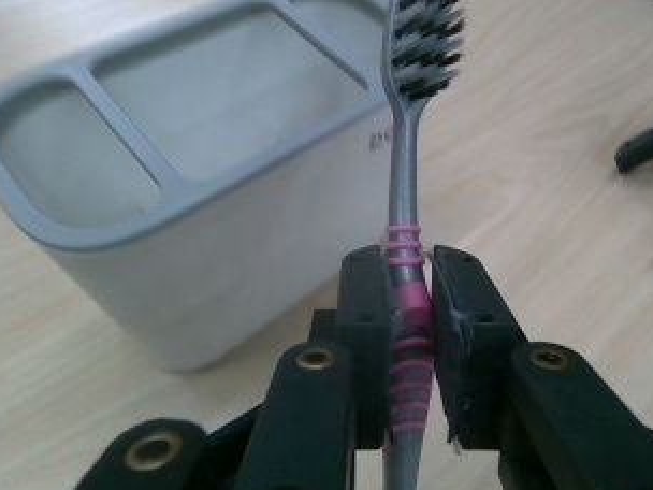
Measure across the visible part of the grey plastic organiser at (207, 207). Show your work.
True span ≈ 12.7 cm
Edge pixels: (157, 29), (265, 323)
Span in the image = √((265 - 157)² + (323 - 29)²) = 313 px
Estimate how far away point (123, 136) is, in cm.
13.6
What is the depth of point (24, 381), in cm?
20.6
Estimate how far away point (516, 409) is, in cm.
7.1
